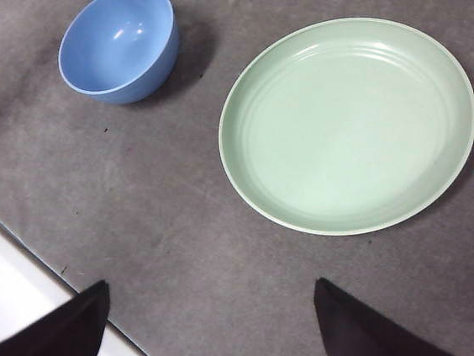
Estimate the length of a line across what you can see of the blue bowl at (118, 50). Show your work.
Physical size ~ 13.2 cm
Edge pixels: (59, 51), (176, 51)
Size in the image = 176 - 59 = 117 px
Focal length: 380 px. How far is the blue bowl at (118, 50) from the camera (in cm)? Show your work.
Depth = focal length * physical size / size in the image = 380 * 13.2 / 117 = 42.9 cm
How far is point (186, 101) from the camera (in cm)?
40.2
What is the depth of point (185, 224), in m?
0.355
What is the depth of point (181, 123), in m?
0.394
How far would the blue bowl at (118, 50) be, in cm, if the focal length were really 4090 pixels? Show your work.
Depth = focal length * physical size / size in the image = 4090 * 13.2 / 117 = 461.4 cm
